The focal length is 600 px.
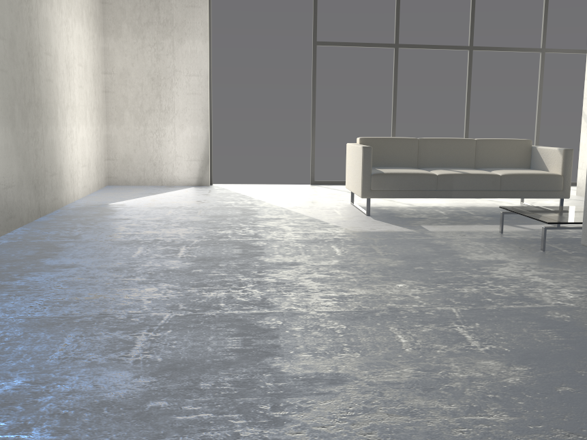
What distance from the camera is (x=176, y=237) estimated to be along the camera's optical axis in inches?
162

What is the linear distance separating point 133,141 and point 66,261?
13.2 ft

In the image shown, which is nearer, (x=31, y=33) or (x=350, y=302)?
(x=350, y=302)

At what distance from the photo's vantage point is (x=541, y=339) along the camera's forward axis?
2227 millimetres

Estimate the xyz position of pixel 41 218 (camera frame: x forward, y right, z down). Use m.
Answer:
(4.84, -1.99, -0.01)

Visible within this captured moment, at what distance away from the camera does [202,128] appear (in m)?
7.24

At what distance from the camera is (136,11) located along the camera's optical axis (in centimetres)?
697

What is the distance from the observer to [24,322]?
2.38 m

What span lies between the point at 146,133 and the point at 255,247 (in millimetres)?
3892

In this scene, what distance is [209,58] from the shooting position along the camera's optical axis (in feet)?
23.7

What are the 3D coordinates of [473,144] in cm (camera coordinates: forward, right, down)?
(572, 172, -73)

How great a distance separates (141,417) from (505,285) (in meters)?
1.99

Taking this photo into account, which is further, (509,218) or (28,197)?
(509,218)

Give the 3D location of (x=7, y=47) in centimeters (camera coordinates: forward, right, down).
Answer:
(416, -195, -118)

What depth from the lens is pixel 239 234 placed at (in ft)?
13.9

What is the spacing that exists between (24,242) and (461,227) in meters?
3.09

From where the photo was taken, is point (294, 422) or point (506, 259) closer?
point (294, 422)

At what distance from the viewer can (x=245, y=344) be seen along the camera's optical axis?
2.16 metres

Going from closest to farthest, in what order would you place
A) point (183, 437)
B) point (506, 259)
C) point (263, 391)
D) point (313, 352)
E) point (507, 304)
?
point (183, 437), point (263, 391), point (313, 352), point (507, 304), point (506, 259)

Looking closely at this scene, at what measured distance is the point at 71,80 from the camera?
5.71 m

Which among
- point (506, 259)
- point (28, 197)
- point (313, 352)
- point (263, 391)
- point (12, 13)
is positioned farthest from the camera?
point (28, 197)

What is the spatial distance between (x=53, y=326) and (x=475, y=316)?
5.49 feet

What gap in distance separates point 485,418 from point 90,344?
134 cm
